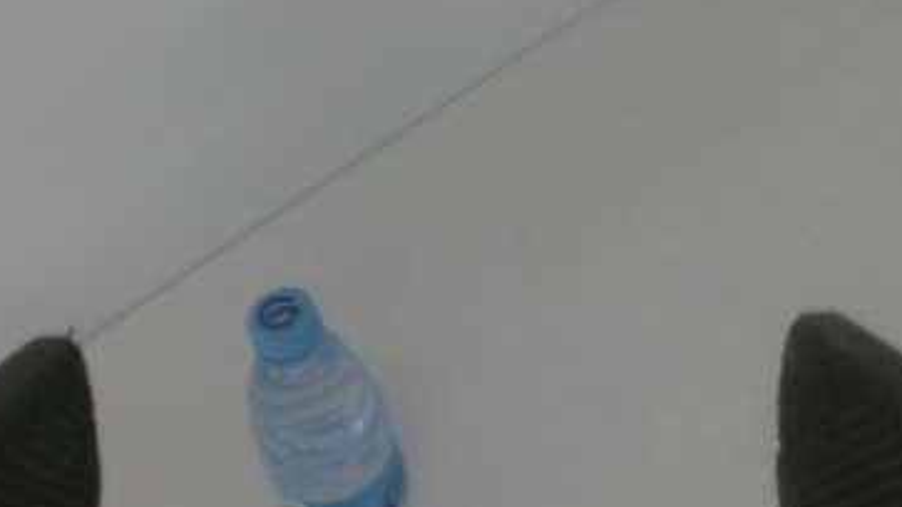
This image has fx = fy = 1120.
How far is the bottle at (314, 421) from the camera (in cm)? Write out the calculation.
True size ≈ 6.1 cm
Endpoints: (260, 440), (380, 400)
Size in the image = √((380 - 260)² + (440 - 400)²) = 126 px
Distance from the camera = focal length × true size / size in the image = 1120 × 6.1 / 126 = 54.2 cm
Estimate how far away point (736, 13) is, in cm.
86.0
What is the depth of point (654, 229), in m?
0.722
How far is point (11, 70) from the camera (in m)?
0.610
